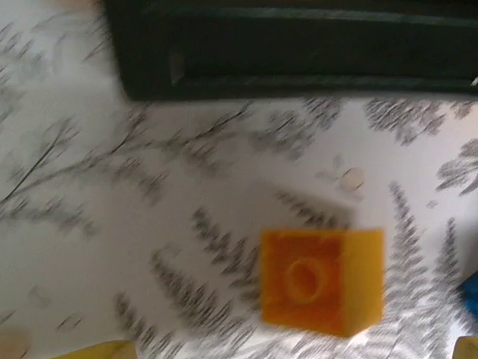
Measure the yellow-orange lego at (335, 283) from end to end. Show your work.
Actual size ~ 4.0 cm
Edge pixels: (259, 283), (383, 283)
Apparent size = 383 - 259 = 124 px
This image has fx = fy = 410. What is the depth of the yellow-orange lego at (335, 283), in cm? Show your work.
Distance = focal length * actual size / apparent size = 410 * 4.0 / 124 = 13.2 cm
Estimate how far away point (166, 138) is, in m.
0.134
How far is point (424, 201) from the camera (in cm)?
15.4
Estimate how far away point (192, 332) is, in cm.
13.6
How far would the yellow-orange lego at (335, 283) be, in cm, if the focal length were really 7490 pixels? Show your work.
Distance = focal length * actual size / apparent size = 7490 * 4.0 / 124 = 241.6 cm
